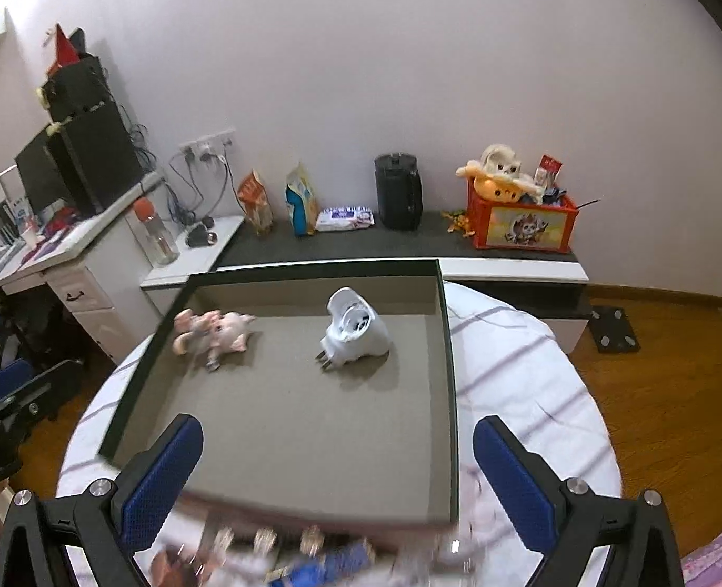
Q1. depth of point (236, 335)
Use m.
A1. Judging by eye, point (236, 335) is 0.299 m from the camera.

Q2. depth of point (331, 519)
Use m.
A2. Judging by eye, point (331, 519) is 0.147 m from the camera.

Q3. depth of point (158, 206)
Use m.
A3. Judging by eye, point (158, 206) is 1.069 m from the camera.

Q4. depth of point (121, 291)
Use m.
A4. Judging by eye, point (121, 291) is 0.877 m from the camera.

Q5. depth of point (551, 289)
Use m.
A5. Judging by eye, point (551, 289) is 0.845 m from the camera.

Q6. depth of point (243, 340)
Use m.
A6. Judging by eye, point (243, 340) is 0.302 m from the camera.

